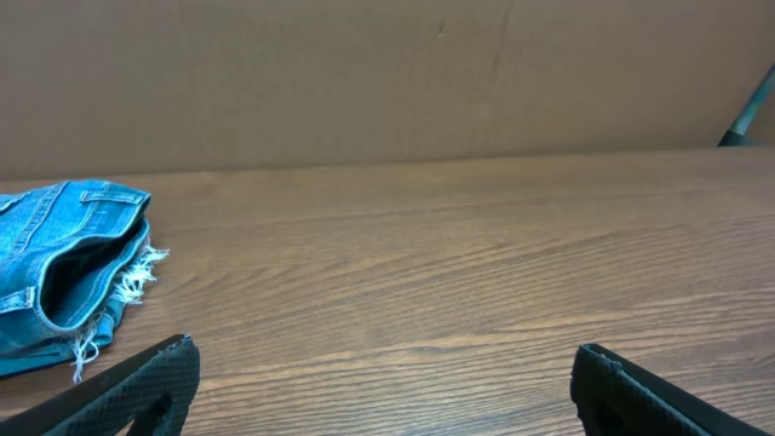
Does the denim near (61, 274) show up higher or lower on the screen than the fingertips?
Higher
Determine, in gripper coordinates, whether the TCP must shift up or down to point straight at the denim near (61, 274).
down
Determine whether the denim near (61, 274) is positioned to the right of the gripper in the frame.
No
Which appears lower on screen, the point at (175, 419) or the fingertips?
The point at (175, 419)
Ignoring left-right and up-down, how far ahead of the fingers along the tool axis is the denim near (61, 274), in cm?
16.3
